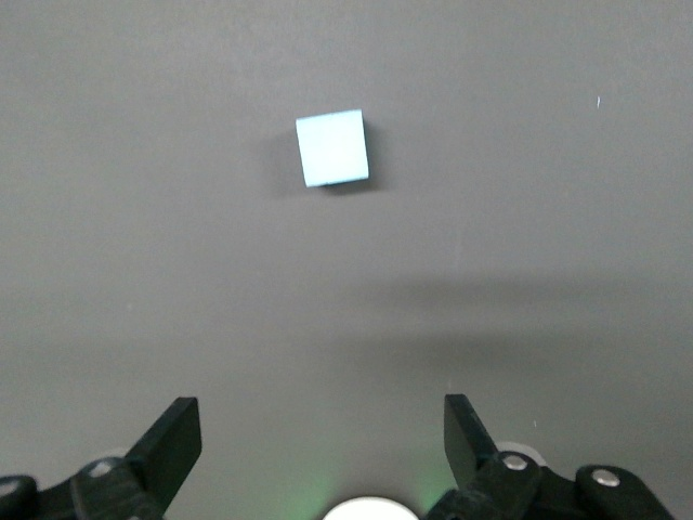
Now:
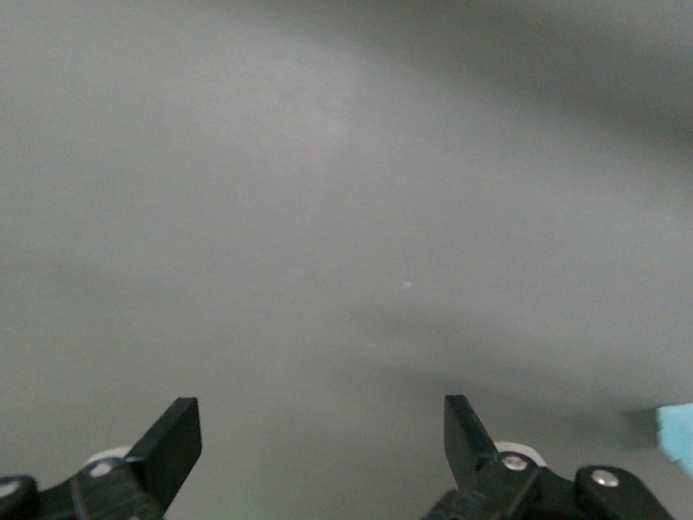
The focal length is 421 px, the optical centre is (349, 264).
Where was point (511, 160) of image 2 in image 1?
out of view
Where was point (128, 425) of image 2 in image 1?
[288, 376]
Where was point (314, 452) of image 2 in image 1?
[517, 344]
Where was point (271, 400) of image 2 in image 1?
[451, 297]
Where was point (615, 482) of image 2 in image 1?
on the gripper
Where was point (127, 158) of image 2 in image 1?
[199, 46]
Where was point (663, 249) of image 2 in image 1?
out of view
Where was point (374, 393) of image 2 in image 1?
[577, 251]
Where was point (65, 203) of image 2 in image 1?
[141, 130]
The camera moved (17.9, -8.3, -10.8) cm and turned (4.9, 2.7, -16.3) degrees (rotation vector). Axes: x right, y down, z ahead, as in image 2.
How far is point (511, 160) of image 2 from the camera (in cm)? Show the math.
Match in image 1: out of view, so can't triangulate
Depth by eye: about 50.9 cm
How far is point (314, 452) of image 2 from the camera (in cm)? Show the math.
Match in image 1: (517, 344)
Lens distortion: small
Corrected for the turn = (517, 344) rotated by (-4.9, -2.7, 16.3) degrees = (464, 422)
Shift in x = 464 - 314 = 150 px
Pixels from centre = 464 - 349 = 115 px
Depth = (focal length * move right - pixels from centre * move ahead) / shift = (421 * 17.9 - 115 * (-10.8)) / 150 = (7535.9 - (-1242)) / 150 = 8777.9 / 150 = 58.5 cm
